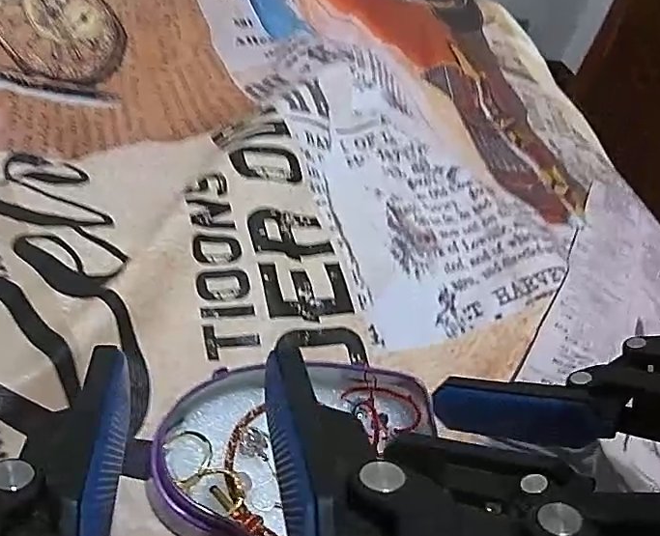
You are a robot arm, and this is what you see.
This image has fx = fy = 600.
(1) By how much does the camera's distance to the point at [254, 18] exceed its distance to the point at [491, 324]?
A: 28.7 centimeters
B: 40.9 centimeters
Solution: A
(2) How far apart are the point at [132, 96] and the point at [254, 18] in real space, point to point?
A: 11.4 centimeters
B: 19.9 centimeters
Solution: B
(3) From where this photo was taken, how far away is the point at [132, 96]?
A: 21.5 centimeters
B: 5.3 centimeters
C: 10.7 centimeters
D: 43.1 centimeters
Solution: D
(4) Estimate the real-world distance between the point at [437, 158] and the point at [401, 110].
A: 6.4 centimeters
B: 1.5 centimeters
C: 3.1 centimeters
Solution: A
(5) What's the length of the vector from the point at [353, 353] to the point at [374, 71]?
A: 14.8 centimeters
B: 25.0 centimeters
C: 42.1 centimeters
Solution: B
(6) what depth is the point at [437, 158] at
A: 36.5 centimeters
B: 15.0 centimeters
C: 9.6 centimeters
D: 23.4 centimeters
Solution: A
